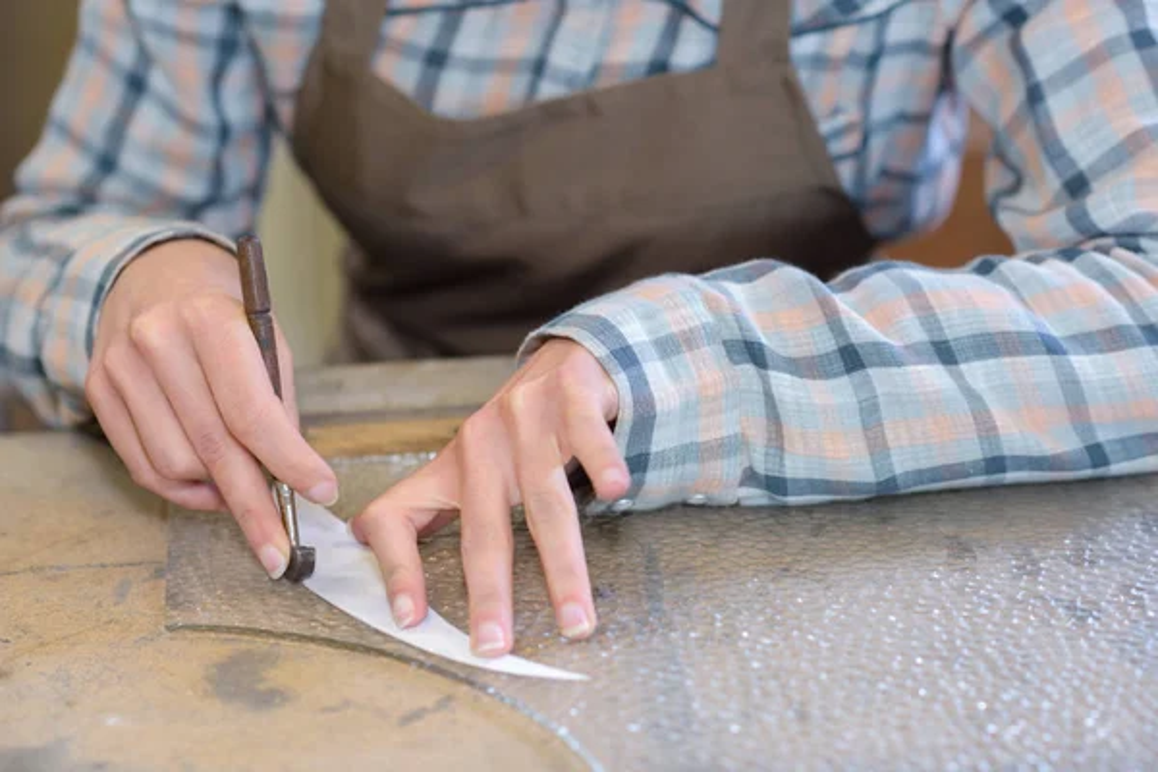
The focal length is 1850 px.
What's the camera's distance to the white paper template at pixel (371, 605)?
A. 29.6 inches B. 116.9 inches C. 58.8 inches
A
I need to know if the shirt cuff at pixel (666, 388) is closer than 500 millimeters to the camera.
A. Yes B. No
B
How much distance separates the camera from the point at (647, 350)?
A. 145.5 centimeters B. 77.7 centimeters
B
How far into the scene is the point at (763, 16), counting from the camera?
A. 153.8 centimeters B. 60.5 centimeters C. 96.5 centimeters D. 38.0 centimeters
C
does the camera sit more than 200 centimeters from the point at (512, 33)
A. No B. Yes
A
